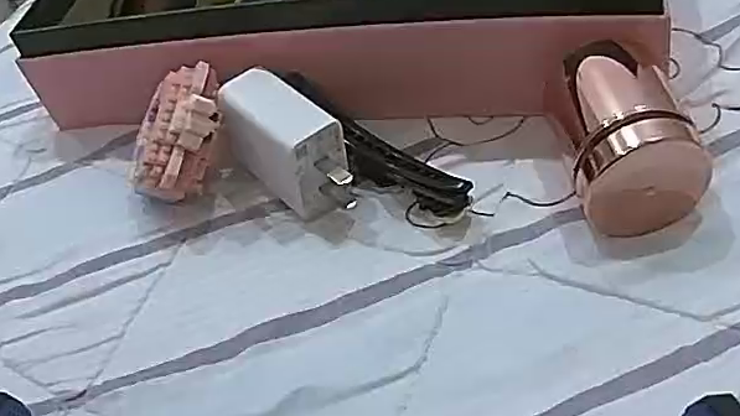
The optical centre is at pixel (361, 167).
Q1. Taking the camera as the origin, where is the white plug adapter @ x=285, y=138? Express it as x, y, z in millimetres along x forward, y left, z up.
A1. (261, 22, 16)

